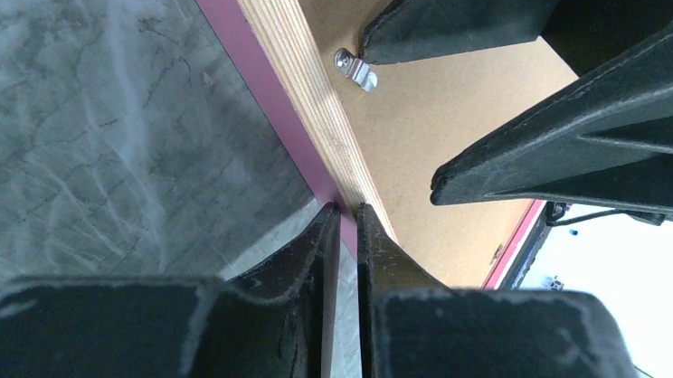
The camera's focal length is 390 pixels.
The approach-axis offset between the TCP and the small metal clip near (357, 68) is 31 millimeters.
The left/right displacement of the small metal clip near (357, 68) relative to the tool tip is 3 millimeters right.
